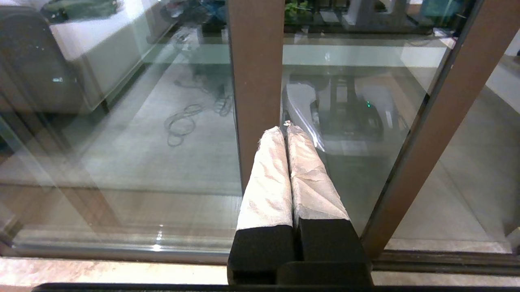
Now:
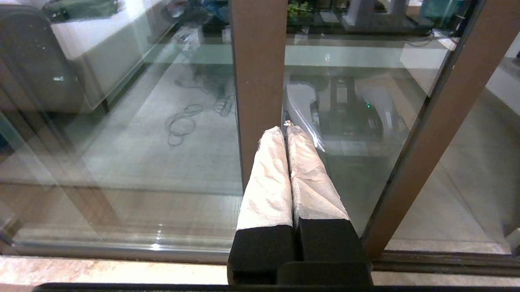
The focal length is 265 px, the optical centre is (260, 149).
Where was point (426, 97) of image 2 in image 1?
[426, 96]
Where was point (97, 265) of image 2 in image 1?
[97, 265]
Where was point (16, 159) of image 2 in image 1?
[15, 160]
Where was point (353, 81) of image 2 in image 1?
[353, 80]
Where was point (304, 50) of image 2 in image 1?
[304, 50]
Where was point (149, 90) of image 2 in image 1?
[148, 91]
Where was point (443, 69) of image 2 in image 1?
[442, 68]
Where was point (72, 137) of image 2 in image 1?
[71, 138]
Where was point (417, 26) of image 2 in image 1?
[418, 25]
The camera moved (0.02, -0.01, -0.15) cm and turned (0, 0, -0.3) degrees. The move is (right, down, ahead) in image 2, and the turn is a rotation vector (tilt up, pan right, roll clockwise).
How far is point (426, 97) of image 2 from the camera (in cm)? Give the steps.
Match in image 1: (426, 96)
Lens distortion: small
With the camera's turn undone = (426, 96) rotated by (0, 0, 0.3) degrees = (426, 97)
Shift in x = 426 − 426 = 0 px, too small to triangulate
Depth by eye ≈ 53.2 cm
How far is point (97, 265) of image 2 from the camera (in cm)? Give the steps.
Match in image 1: (97, 265)
Lens distortion: small
With the camera's turn undone = (97, 265) rotated by (0, 0, 0.3) degrees = (96, 264)
Shift in x = 96 − 97 = -1 px, too small to triangulate
Depth by eye ≈ 93.0 cm
